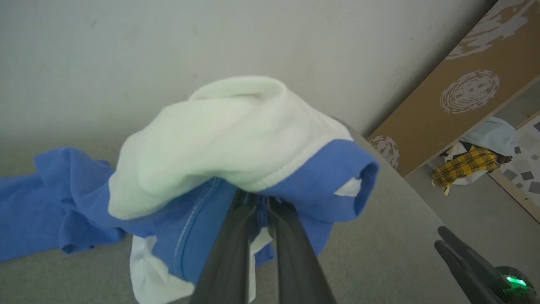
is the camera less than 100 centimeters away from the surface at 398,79 Yep.
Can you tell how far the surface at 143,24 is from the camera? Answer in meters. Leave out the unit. 0.326
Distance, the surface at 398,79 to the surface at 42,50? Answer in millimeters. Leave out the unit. 993
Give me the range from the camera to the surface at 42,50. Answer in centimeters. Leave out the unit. 29.2
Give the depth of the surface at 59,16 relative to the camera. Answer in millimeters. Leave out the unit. 271
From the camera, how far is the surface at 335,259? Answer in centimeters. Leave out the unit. 30.3
